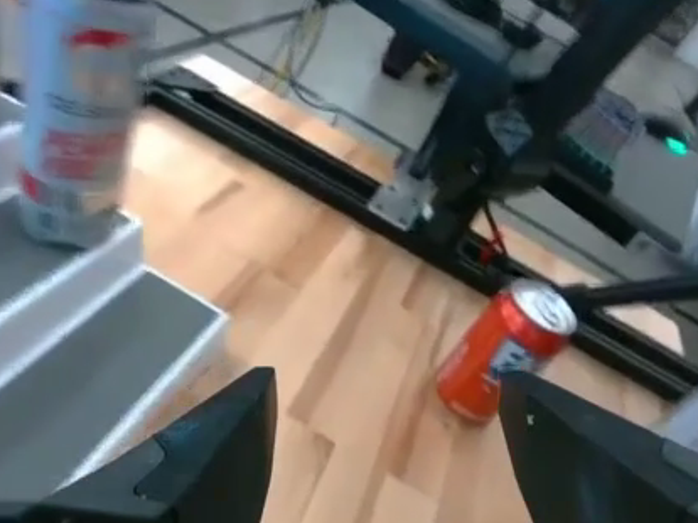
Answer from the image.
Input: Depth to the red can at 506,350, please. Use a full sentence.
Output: The distance from the camera to the red can at 506,350 is 0.41 meters.
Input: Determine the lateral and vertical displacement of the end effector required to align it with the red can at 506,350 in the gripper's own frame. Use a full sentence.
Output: It's 0.11 meters right and 0.12 meters down in the gripper's frame.
